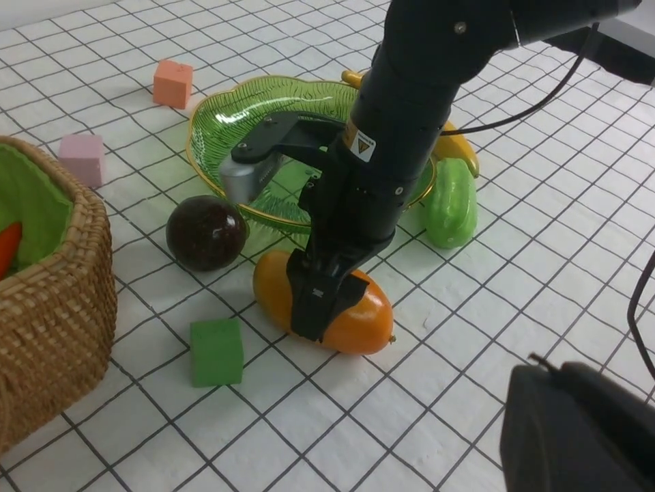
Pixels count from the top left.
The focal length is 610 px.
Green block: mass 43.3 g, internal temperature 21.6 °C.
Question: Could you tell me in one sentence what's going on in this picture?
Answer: A black robotic gripper is reaching down to an orange, fruit-like object on a white tiled surface, with a green plate, a woven basket, coloured blocks and other produce-like items around it.

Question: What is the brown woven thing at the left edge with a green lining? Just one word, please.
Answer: Basket

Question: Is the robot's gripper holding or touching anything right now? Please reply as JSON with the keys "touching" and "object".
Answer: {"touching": true, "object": "orange, elongated fruit-like object"}

Question: distance from camera to the point at column 377, row 313?
Answer: The camera is 46.5 centimetres from the point at column 377, row 313.

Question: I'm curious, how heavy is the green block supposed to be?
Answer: The green block has a mass of 43.3 g.

Question: Looking at this photo, is the surface at column 99, row 424 or the surface at column 334, row 109 farther from where the picture was taken?
Answer: The surface at column 334, row 109 is further.

Question: So how far away from us is the surface at column 420, row 290 in this picture?
Answer: That's 56.1 centimetres.

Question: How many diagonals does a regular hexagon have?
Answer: A regular hexagon has nine diagonals.

